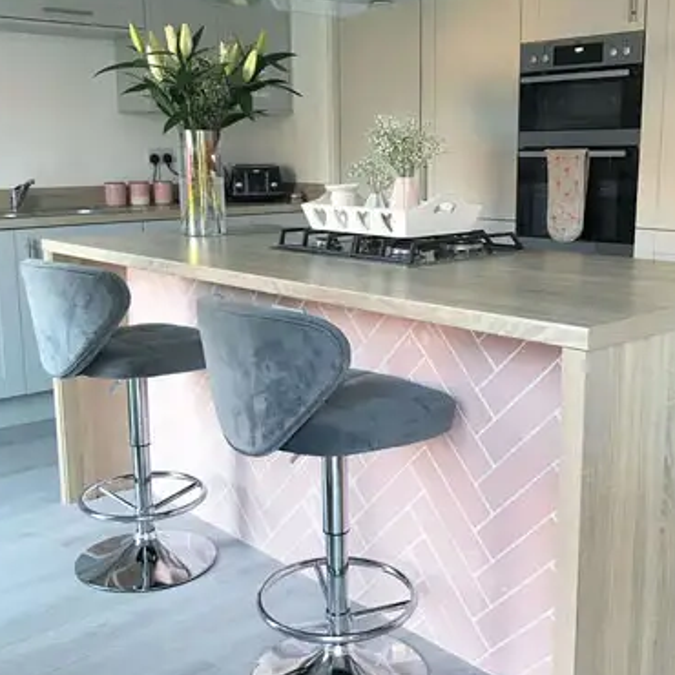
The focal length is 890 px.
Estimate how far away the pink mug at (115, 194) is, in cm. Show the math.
Edges: (116, 181), (116, 207)
True size ≈ 13.3 cm
Size in pixels = 207 − 181 = 26 px
Depth = focal length × true size / size in pixels = 890 × 13.3 / 26 = 455.3 cm
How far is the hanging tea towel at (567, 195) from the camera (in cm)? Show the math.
Edges: (567, 149), (568, 242)
True size ≈ 39.3 cm
Size in pixels = √((568 − 567)² + (242 − 149)²) = 93 px
Depth = focal length × true size / size in pixels = 890 × 39.3 / 93 = 376.1 cm
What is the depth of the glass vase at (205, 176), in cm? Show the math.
Edges: (198, 130), (204, 236)
True size ≈ 33.5 cm
Size in pixels = √((204 − 198)² + (236 − 130)²) = 106 px
Depth = focal length × true size / size in pixels = 890 × 33.5 / 106 = 281.3 cm
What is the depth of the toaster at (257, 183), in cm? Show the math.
Edges: (226, 183), (289, 183)
True size ≈ 34.4 cm
Size in pixels = 289 − 226 = 63 px
Depth = focal length × true size / size in pixels = 890 × 34.4 / 63 = 486.0 cm
